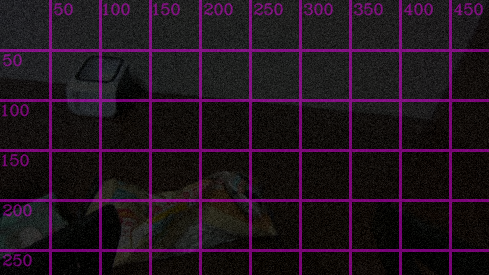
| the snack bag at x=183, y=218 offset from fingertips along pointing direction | 0.106 meters |
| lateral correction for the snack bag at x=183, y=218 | 0.055 meters left |
